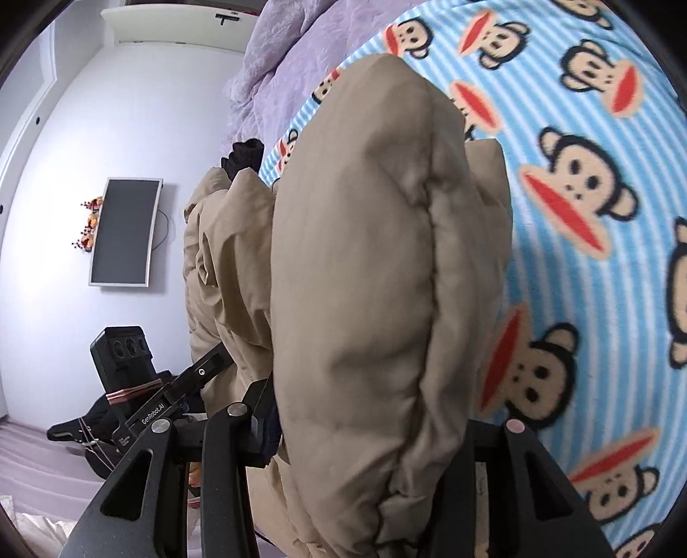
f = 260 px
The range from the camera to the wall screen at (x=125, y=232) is 124 centimetres.
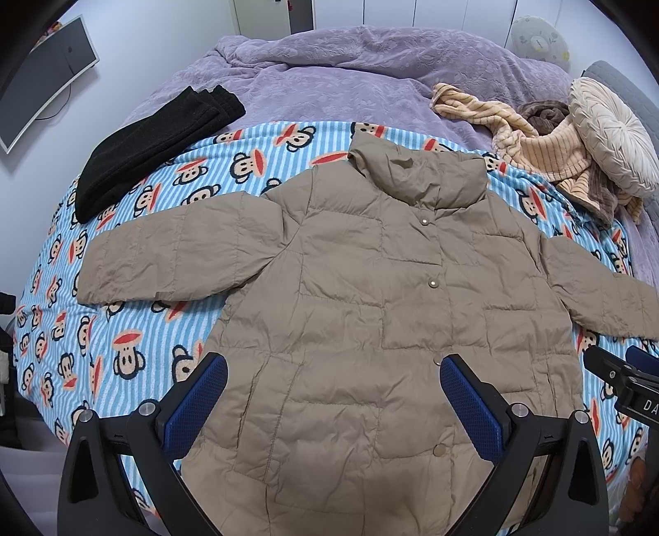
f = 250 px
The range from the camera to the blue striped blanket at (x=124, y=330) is 30 centimetres.
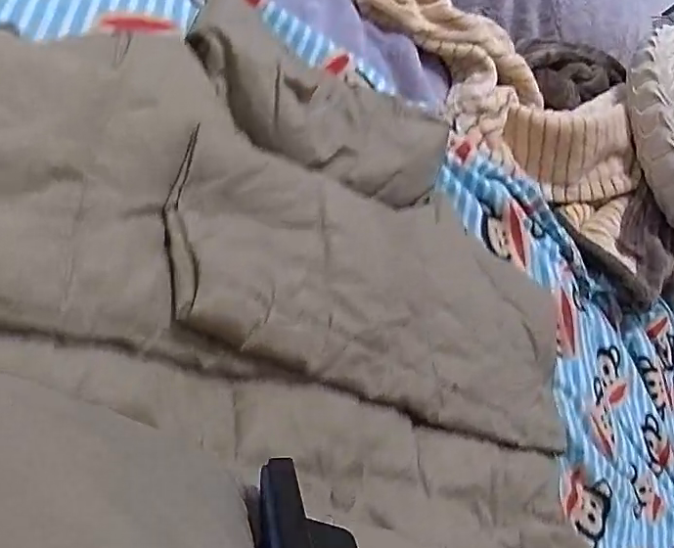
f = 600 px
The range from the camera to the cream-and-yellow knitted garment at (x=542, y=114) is 73 centimetres.
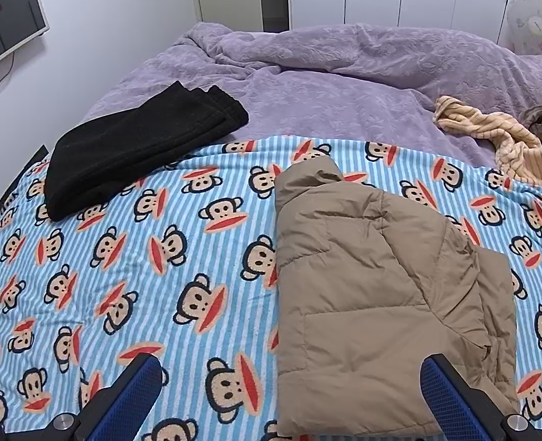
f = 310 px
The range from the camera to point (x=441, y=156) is 61 centimetres.
